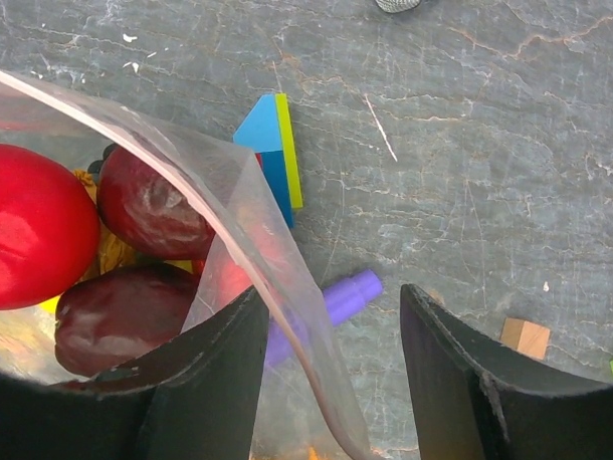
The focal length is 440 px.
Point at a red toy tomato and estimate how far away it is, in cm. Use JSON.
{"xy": [7, 228], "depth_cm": 19.4}
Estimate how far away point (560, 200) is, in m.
0.45
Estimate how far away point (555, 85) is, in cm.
45.5
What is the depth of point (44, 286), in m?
0.21
